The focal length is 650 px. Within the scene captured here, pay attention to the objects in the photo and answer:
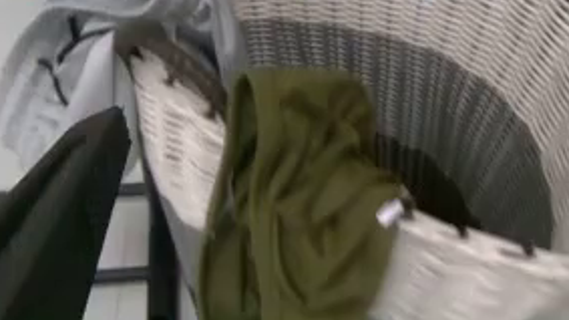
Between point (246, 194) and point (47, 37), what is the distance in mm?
242

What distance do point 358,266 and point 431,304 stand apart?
0.245 feet

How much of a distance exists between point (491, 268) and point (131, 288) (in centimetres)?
58.8

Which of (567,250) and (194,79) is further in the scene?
(567,250)

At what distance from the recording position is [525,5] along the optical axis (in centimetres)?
56.6

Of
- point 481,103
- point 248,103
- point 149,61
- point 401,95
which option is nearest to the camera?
point 248,103

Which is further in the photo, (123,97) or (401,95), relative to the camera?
(401,95)

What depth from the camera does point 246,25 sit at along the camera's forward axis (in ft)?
2.509

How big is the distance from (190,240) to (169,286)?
29.2 cm

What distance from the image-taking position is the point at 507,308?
422 mm

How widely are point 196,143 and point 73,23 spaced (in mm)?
138

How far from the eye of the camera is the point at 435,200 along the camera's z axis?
0.787 meters

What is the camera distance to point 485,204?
0.704 metres

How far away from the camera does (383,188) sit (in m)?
0.388

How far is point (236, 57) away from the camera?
19.73 inches

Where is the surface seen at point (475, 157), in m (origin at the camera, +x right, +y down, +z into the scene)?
(0.209, -0.002, 0.705)

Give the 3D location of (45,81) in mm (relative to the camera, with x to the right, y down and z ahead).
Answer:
(-188, -62, 523)

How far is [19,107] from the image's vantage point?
53.7 cm

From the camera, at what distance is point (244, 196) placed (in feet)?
1.269

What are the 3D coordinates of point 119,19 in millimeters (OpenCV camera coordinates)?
(-115, -99, 461)

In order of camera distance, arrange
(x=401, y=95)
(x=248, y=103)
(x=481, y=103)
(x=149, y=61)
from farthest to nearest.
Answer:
(x=401, y=95) > (x=481, y=103) > (x=149, y=61) > (x=248, y=103)

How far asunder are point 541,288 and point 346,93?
17.2 cm

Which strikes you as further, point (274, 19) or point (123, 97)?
point (274, 19)
